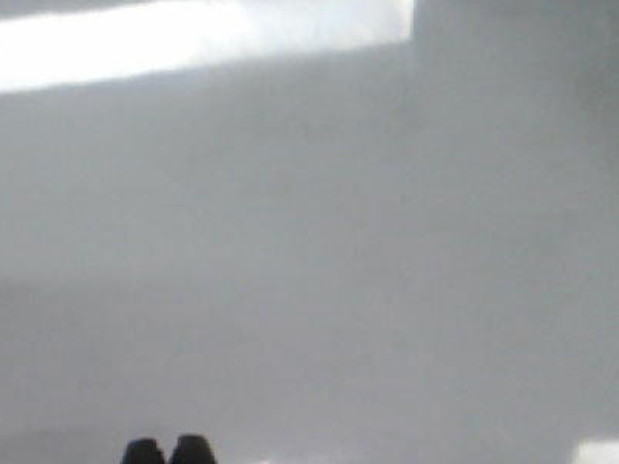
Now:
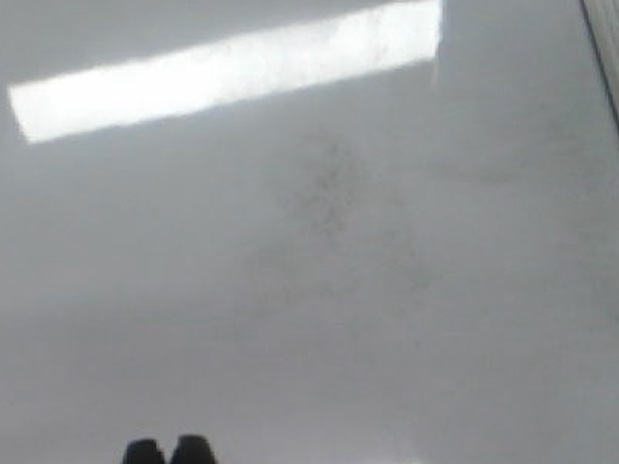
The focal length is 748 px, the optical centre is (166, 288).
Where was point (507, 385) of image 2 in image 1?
[499, 256]
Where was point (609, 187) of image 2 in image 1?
out of view
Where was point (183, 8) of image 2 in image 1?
out of view
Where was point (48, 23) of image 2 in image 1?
out of view
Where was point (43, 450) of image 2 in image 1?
out of view
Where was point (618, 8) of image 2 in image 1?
out of view
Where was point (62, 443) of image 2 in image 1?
out of view
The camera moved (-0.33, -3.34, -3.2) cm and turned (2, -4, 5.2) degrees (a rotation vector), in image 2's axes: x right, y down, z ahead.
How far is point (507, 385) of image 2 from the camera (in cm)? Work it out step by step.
Match in image 1: (499, 256)
Lens distortion: small
With the camera's turn undone = (499, 256) rotated by (-2, 4, -5.2) degrees = (560, 248)
Parallax in y = 248 - 385 = -137 px
Pixels from centre = 248 - 288 = -40 px
Depth = (focal length * move down - pixels from centre * move ahead) / parallax = (748 * (-3.34) - (-40) * (-3.2)) / (-137) = (-2498.32 - 128) / (-137) = -2626.32 / (-137) = 19.2 cm
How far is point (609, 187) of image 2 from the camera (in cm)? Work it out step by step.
Match in image 1: out of view, so can't triangulate
Depth by eye ≈ 20.1 cm
